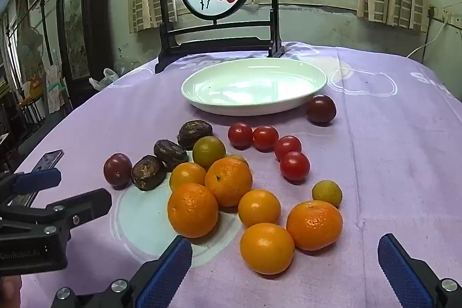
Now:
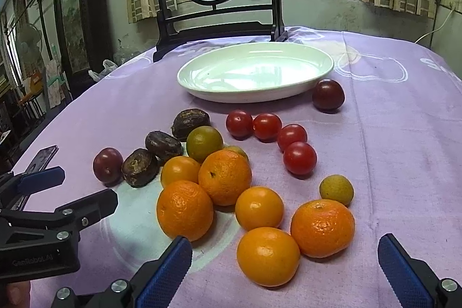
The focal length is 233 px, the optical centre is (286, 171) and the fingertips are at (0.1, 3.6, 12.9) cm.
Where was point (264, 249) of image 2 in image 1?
[265, 241]
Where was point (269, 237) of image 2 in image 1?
[268, 230]
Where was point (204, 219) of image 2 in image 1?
[211, 217]
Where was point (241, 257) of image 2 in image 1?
[243, 249]
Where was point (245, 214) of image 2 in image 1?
[247, 213]
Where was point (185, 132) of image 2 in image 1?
[190, 141]
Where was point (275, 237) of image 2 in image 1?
[274, 231]
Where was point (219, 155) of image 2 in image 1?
[224, 162]
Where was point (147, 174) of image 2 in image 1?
[155, 179]
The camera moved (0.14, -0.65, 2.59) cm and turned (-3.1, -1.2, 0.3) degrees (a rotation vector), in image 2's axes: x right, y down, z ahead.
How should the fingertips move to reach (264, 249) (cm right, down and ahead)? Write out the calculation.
Same point in image 1: (265, 241)
Lens distortion: small
Without the rotation = (265, 241) rotated by (3.1, 1.2, -0.3) degrees = (271, 227)
Parallax in y = 227 - 249 = -22 px
Pixels from centre = 227 - 171 = 56 px
Depth = (focal length · move down - pixels from centre · move ahead) / parallax = (233 · (-0.65) - 56 · 2.59) / (-22) = (-151.45 - 145.04) / (-22) = -296.49 / (-22) = 13.5 cm
Right of the camera ≈ -1.3 cm
Down from the camera ≈ 4.8 cm
From the fingertips = (right, down, depth) - fingertips = (-1.3, 4.8, 13.5) - (0.1, 3.6, 12.9) = (-1.4, 1.2, 0.6) cm
Would the fingertips close on that exact spot? maybe
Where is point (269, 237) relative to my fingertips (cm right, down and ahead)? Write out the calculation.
Same point in image 1: (268, 230)
Lens distortion: small
Without the rotation = (268, 230) rotated by (3.1, 1.2, -0.3) degrees = (273, 217)
Parallax in y = 217 - 237 = -20 px
Pixels from centre = 217 - 171 = 46 px
Depth = (focal length · move down - pixels from centre · move ahead) / parallax = (233 · (-0.65) - 46 · 2.59) / (-20) = (-151.45 - 119.14) / (-20) = -270.59 / (-20) = 13.5 cm
Right of the camera = (x - centre x) · depth / focal length = (269 - 286) · 13.5 / 233 = -1.0 cm
Down from the camera = (y - centre y) · depth / focal length = (237 - 171) · 13.5 / 233 = 3.8 cm
From the fingertips = (right, down, depth) - fingertips = (-1.0, 3.8, 13.5) - (0.1, 3.6, 12.9) = (-1.1, 0.2, 0.6) cm
Would the fingertips close on that exact spot? yes
